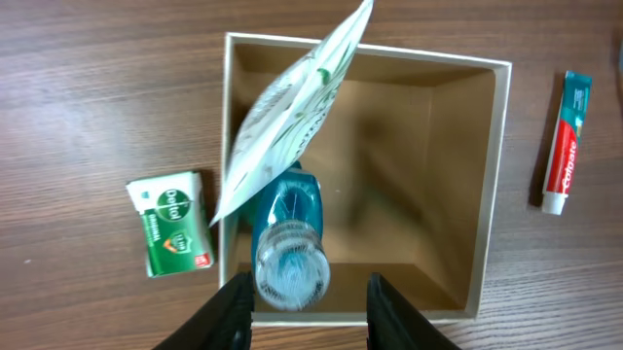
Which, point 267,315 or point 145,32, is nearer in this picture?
point 267,315

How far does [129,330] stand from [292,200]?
25.6cm

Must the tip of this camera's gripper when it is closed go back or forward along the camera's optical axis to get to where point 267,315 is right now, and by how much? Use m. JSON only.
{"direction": "forward", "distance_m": 0.122}

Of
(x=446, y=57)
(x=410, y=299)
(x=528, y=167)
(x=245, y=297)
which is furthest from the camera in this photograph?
(x=528, y=167)

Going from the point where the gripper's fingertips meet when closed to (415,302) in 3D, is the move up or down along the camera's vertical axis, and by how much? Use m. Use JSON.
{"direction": "down", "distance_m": 0.067}

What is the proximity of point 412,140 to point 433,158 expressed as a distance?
0.027 meters

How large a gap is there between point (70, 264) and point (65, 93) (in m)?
0.156

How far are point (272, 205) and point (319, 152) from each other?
0.472ft

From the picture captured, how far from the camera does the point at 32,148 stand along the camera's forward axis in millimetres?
275

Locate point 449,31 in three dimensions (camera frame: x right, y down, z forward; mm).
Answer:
(131, -139, 301)

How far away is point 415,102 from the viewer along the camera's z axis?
30.7 cm

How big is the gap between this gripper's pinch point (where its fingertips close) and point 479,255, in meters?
0.180

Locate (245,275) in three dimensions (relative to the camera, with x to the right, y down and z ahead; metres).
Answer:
(-0.019, 0.028, 0.088)

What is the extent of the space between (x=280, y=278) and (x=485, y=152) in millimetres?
176

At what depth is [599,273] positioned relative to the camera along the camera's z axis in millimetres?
355

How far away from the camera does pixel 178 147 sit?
28.8 centimetres

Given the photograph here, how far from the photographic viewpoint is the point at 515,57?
0.311 metres

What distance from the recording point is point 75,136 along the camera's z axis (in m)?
0.278

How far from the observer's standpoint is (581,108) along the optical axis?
0.313 meters

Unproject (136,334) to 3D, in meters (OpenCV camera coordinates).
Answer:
(-0.172, 0.156, 0.307)

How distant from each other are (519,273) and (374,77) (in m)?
0.269

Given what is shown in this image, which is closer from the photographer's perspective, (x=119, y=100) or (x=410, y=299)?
(x=410, y=299)

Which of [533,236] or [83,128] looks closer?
[83,128]

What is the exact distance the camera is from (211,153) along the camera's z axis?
0.958ft

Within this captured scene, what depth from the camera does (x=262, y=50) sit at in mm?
210

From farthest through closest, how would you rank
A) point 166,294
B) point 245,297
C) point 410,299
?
point 166,294 > point 410,299 > point 245,297

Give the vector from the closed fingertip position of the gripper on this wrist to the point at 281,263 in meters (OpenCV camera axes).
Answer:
(-0.011, 0.002, 0.032)
